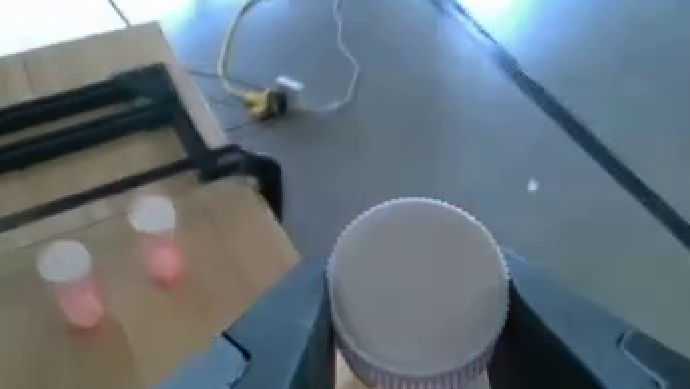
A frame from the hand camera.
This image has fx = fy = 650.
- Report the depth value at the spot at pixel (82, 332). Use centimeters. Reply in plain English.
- The camera sees the spot at pixel (82, 332) at a depth of 38.8 cm.
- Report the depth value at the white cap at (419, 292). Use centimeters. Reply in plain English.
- The camera sees the white cap at (419, 292) at a depth of 9.0 cm.
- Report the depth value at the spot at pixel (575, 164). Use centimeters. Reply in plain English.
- The camera sees the spot at pixel (575, 164) at a depth of 191.7 cm.
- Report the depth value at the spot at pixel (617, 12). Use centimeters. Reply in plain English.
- The camera sees the spot at pixel (617, 12) at a depth of 244.0 cm.
